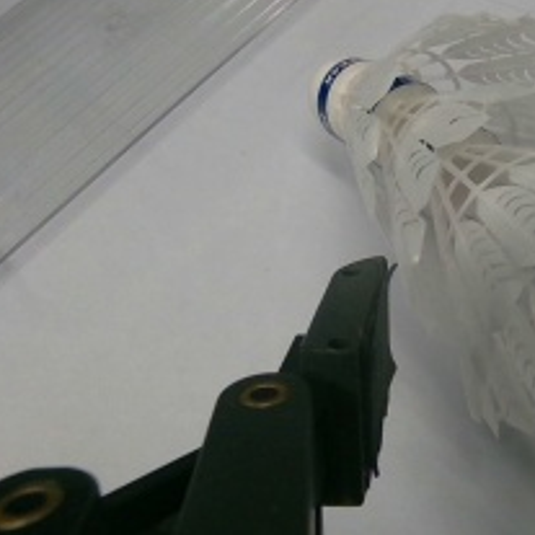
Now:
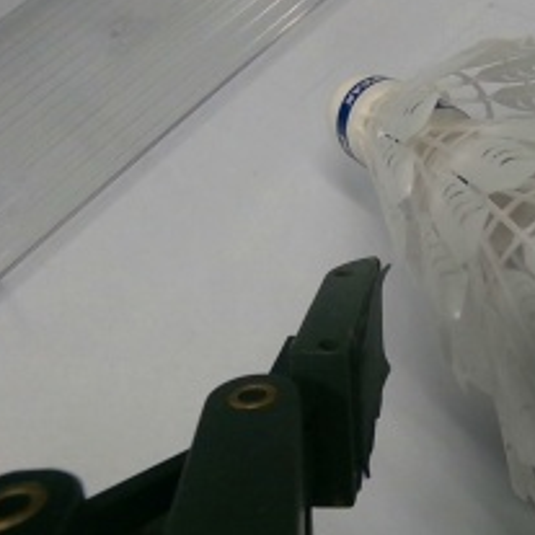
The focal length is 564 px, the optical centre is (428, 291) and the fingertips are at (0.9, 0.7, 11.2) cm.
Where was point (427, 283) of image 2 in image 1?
[394, 236]
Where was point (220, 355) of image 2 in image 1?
[215, 322]
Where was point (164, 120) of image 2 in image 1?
[157, 107]
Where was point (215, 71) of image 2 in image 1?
[206, 60]
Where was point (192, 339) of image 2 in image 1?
[188, 309]
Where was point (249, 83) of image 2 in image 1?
[237, 71]
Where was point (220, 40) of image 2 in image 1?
[210, 30]
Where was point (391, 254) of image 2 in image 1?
[366, 217]
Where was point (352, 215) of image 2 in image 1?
[334, 189]
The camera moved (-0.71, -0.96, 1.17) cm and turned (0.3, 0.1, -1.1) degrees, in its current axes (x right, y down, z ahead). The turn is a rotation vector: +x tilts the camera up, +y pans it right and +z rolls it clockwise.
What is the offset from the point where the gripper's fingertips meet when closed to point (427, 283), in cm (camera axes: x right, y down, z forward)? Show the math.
In image 1: (394, 236)
Lens distortion: small
With the camera's turn undone = (394, 236) rotated by (-0.3, -0.1, 1.1) degrees = (394, 238)
Disparity in y = 238 - 283 = -45 px
Pixels from centre = 238 - 291 = -53 px
Depth = (focal length * move down - pixels from centre * move ahead) / disparity = (564 * (-0.96) - (-53) * 1.17) / (-45) = (-541.44 - (-62.01)) / (-45) = -479.43 / (-45) = 10.7 cm
Right of the camera = (x - centre x) * depth / focal length = (427 - 428) * 10.7 / 564 = 0.0 cm
Down from the camera = (y - centre y) * depth / focal length = (283 - 291) * 10.7 / 564 = -0.2 cm
Offset = (right, down, depth) - fingertips = (0.0, -0.2, 10.7) - (0.9, 0.7, 11.2) = (-0.9, -0.9, -0.5) cm
Between the fingers? yes
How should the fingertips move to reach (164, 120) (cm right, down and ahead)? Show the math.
In image 1: (157, 107)
Lens distortion: small
With the camera's turn undone = (157, 107) rotated by (-0.3, -0.1, 1.1) degrees = (160, 105)
Disparity in y = 105 - 120 = -15 px
Pixels from centre = 105 - 291 = -186 px
Depth = (focal length * move down - pixels from centre * move ahead) / disparity = (564 * (-0.96) - (-186) * 1.17) / (-15) = (-541.44 - (-217.62)) / (-15) = -323.82 / (-15) = 21.6 cm
Right of the camera = (x - centre x) * depth / focal length = (164 - 428) * 21.6 / 564 = -10.1 cm
Down from the camera = (y - centre y) * depth / focal length = (120 - 291) * 21.6 / 564 = -6.5 cm
Offset = (right, down, depth) - fingertips = (-10.1, -6.5, 21.6) - (0.9, 0.7, 11.2) = (-11.0, -7.2, 10.4) cm
Between the fingers? no
